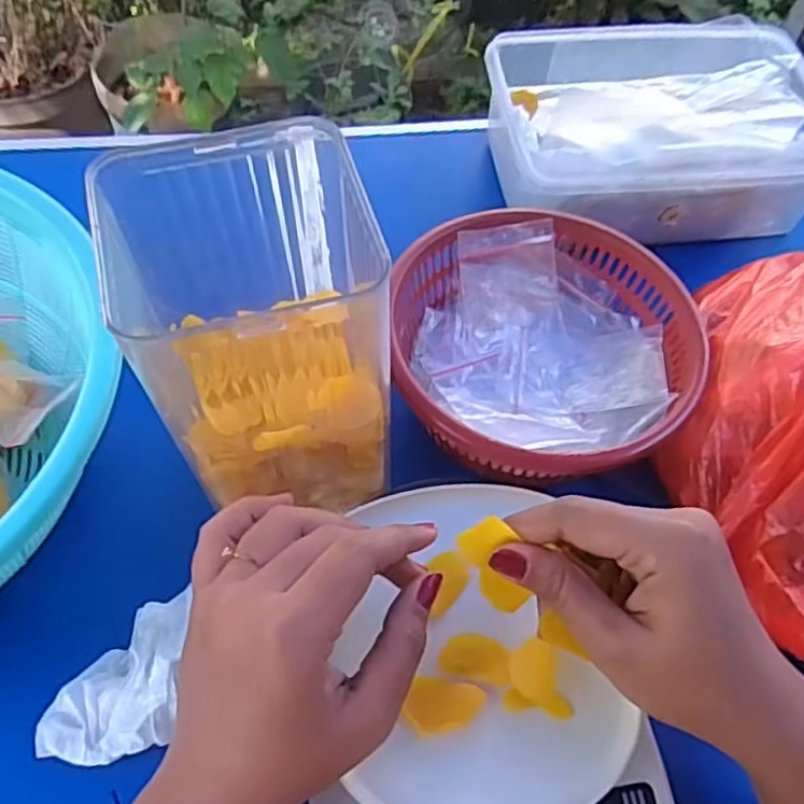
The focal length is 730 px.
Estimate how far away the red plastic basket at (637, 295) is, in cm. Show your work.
Endpoints: (390, 345), (708, 345)
Physical size ≈ 18.3 cm
Apparent size = 708 − 390 = 318 px
Distance from the camera = focal length × physical size / apparent size = 730 × 18.3 / 318 = 42.0 cm
